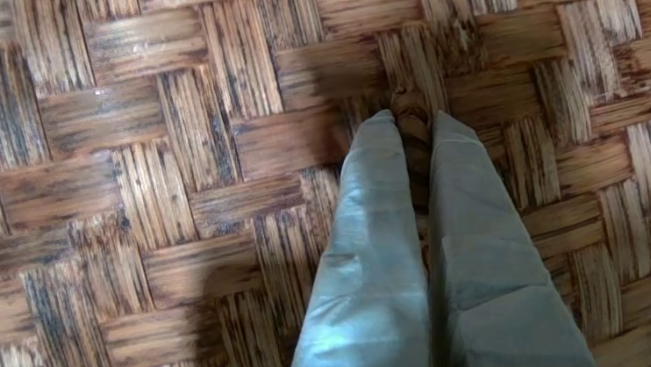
Query: Distance of the bamboo steamer lid seen at (169, 77) from the lens? Roughly is fine.
Result: 15 cm
Query: Say the depth of pixel (338, 50). Roughly is fine.
Result: 15 cm
Query: Please give distance of pixel (60, 34) from the bamboo steamer lid seen at (169, 77). Roughly is fine.
Result: 3 cm
Query: Between pixel (338, 50) and pixel (28, 134), what's the distance? Roughly is fine.
Result: 8 cm
